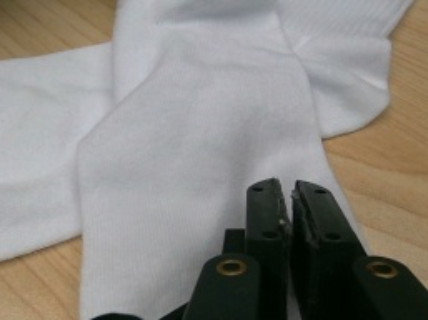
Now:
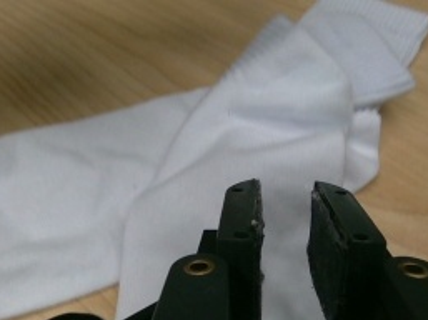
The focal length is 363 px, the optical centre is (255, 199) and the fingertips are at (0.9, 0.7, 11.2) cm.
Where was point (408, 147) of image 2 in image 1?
[415, 98]
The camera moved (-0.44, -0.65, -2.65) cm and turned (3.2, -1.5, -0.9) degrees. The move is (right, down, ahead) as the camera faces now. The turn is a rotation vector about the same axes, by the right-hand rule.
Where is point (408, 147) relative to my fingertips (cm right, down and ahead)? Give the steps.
Match in image 1: (415, 98)
Lens distortion: small
Corrected for the turn = (415, 98) rotated by (-3.2, 1.5, 0.9) degrees = (426, 121)
Parallax in y = 121 − 147 = -26 px
Pixels from centre = 121 − 199 = -78 px
Depth = (focal length × move down − pixels from centre × move ahead) / parallax = (363 × (-0.65) − (-78) × (-2.65)) / (-26) = (-235.95 − 206.7) / (-26) = -442.65 / (-26) = 17.0 cm
Right of the camera = (x − centre x) × depth / focal length = (408 − 255) × 17.0 / 363 = 7.2 cm
Down from the camera = (y − centre y) × depth / focal length = (147 − 199) × 17.0 / 363 = -2.4 cm
From the fingertips = (right, down, depth) − fingertips = (7.2, -2.4, 17.0) − (0.9, 0.7, 11.2) = (6.3, -3.1, 5.8) cm
If I closed now, would that point be between the fingertips? no
